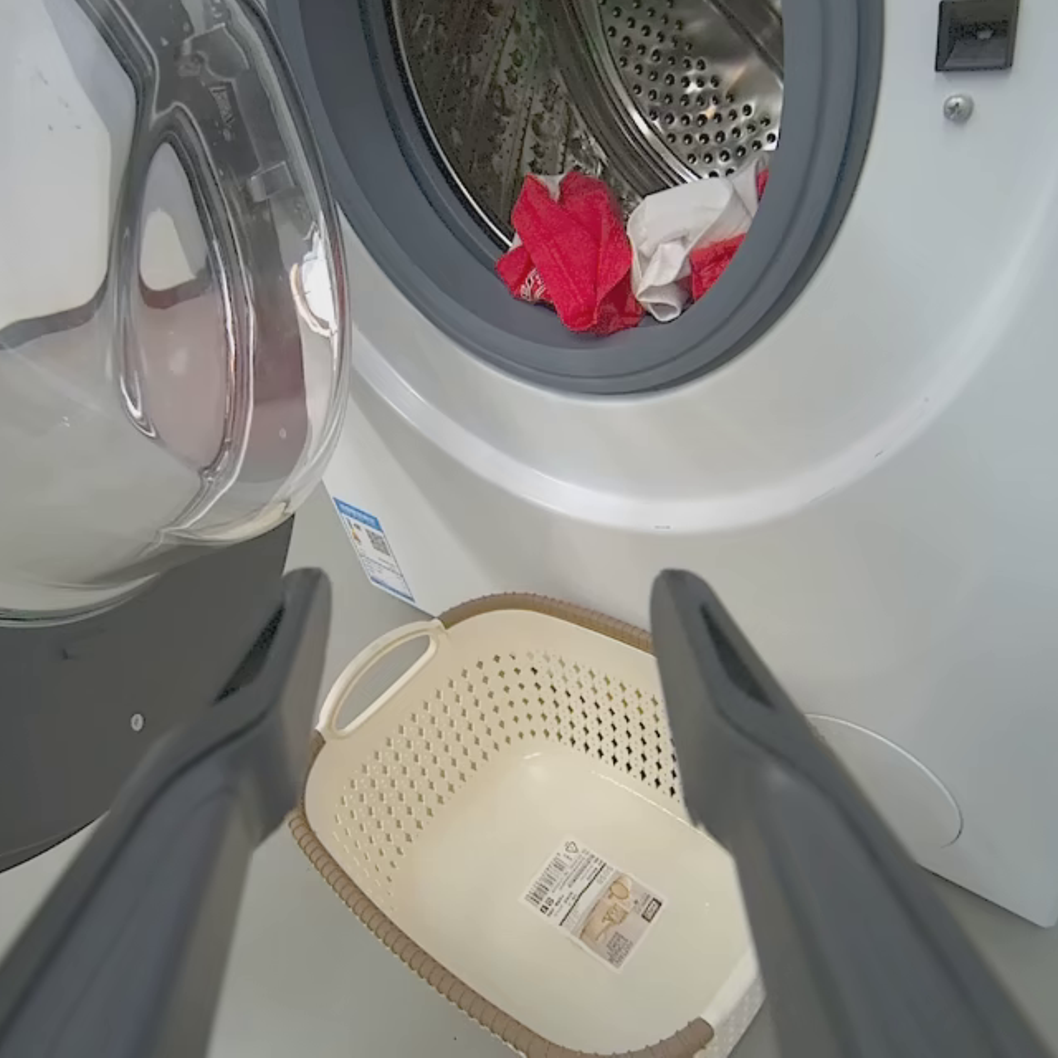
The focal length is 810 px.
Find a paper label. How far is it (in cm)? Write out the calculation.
Pixel: (586, 895)
Opposite edges: (543, 866), (644, 936)
Span in pixels = sqrt((644 - 543)^2 + (936 - 866)^2) = 123 px
Actual span ≈ 7.9 cm
Distance from the camera = focal length * actual span / span in pixels = 810 * 7.9 / 123 = 52.0 cm
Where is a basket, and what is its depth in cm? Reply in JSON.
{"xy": [490, 824], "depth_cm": 60.9}
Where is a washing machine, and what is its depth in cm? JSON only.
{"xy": [1040, 60], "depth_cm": 23.5}
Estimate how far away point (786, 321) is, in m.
0.352
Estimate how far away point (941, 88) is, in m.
0.259
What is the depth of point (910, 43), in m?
0.259
